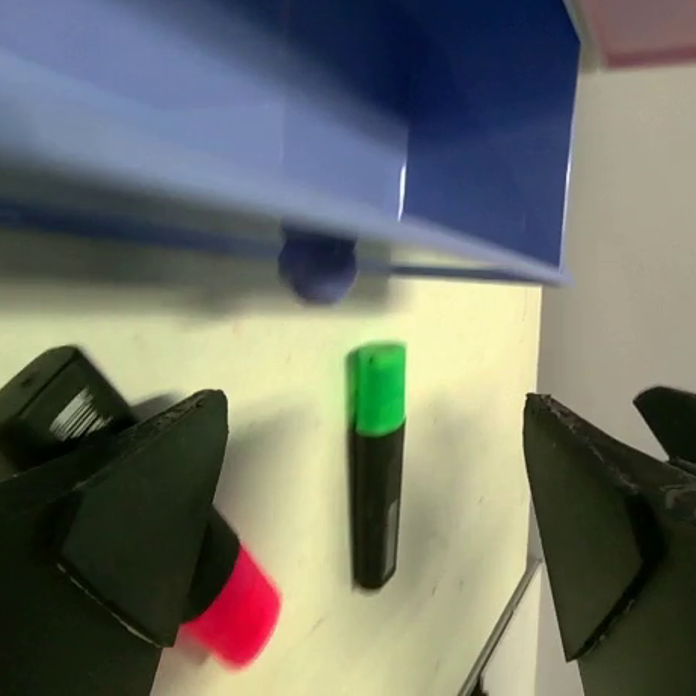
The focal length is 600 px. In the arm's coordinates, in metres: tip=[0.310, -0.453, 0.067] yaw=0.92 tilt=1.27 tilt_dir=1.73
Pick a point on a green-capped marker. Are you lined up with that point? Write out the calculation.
Green-capped marker: at (378, 364)
Spot straight below the gripper: (216, 389)
Gap right in the image ~ 0.074 m
Gap up in the image ~ -0.004 m
Image right, in the arm's axes = (cos(yaw), sin(yaw)) = (cos(0.92), sin(0.92)) = (0.606, 0.796)
Image up, in the arm's axes = (-sin(yaw), cos(yaw)) = (-0.796, 0.606)
Move = gap right * image right + gap up * image up = 0.074 * (0.606, 0.796) + (-0.004) * (-0.796, 0.606) = (0.048, 0.056) m
Goal = tip + move = (0.310, -0.453) + (0.048, 0.056) = (0.358, -0.397) m
Length of the move = sqrt(0.048**2 + 0.056**2) = 0.074 m
Lined up (within 0.02 m)? 0.074 >= 0.02, so no
